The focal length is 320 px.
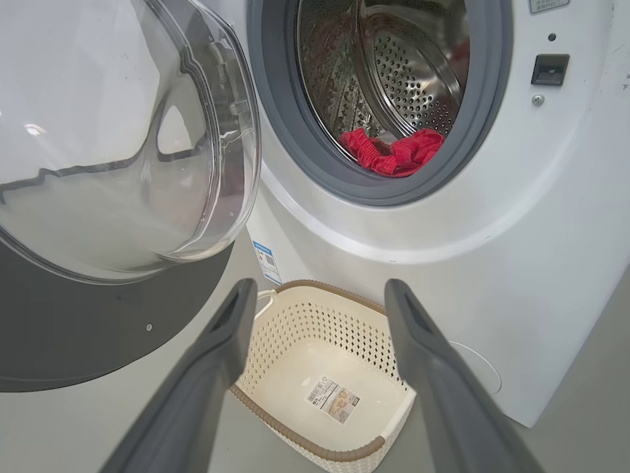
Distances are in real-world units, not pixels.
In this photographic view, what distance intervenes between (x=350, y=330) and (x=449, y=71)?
1.616 feet

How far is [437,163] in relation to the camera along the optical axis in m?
0.332

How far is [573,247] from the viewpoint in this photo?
271 millimetres

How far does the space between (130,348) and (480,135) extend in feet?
1.256

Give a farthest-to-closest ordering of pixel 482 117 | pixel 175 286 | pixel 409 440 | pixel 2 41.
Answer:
1. pixel 409 440
2. pixel 175 286
3. pixel 482 117
4. pixel 2 41

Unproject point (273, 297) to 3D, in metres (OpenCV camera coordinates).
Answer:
(-0.072, 0.106, 0.546)

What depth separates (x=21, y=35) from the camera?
0.618 ft

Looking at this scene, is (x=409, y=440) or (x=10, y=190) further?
(x=409, y=440)

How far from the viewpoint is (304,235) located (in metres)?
0.536

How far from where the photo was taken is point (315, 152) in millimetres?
479

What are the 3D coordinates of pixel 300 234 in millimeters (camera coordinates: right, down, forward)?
(-26, -1, 542)

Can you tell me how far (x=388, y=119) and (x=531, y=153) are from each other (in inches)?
15.82

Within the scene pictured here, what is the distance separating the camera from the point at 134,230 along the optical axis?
0.859 ft

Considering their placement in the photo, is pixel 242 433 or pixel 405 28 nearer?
pixel 242 433

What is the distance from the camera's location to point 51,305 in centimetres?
23.0

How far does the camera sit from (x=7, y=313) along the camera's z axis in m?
0.204

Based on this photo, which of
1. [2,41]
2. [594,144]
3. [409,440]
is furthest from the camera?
[409,440]

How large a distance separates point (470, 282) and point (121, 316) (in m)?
0.359

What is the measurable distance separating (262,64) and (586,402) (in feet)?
2.149

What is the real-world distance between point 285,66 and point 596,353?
65.3cm

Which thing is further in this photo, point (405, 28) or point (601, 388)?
point (405, 28)

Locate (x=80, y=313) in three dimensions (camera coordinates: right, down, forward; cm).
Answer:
(-18.9, 6.2, 25.0)

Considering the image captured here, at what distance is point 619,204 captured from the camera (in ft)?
0.766
